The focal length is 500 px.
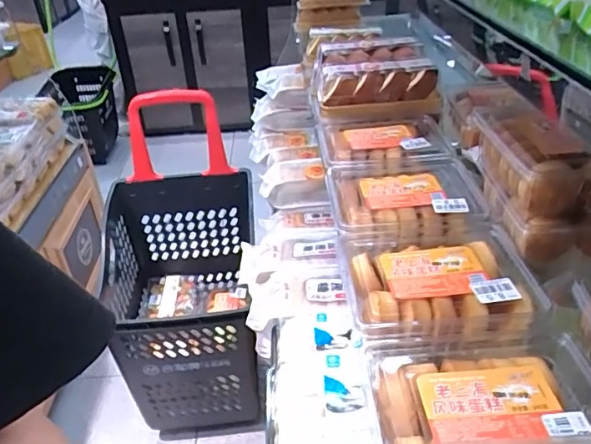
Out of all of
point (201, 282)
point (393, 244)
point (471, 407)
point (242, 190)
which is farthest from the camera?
point (201, 282)

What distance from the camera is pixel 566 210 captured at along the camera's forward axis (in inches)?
22.17

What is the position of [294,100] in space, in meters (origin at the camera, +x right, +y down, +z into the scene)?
(-0.004, -0.358, 1.482)

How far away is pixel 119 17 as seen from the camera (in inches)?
99.15

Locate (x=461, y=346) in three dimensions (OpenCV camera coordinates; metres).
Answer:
(0.140, 0.105, 0.424)

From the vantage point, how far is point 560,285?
2.699ft

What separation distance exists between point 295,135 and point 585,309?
111.1 cm

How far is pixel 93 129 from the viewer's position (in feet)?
8.693

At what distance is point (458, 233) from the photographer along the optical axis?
0.559 meters

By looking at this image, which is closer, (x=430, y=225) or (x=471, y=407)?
(x=471, y=407)

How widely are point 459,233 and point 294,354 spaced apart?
1.077ft

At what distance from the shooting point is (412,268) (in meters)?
0.510

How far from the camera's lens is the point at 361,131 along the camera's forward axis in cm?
78.4

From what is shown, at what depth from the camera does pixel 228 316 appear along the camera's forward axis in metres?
1.127

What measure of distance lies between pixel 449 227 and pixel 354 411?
0.230 meters

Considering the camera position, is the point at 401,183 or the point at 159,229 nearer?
the point at 401,183

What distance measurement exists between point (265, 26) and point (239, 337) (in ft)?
6.151

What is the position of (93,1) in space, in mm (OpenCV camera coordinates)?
(-1027, -1120, 2548)

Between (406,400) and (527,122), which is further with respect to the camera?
(527,122)

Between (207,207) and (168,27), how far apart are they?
5.082ft

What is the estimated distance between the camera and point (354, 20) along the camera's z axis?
155.2 cm

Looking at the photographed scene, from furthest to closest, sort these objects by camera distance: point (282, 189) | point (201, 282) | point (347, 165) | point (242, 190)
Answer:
1. point (201, 282)
2. point (242, 190)
3. point (282, 189)
4. point (347, 165)

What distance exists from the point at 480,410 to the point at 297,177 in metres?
0.847
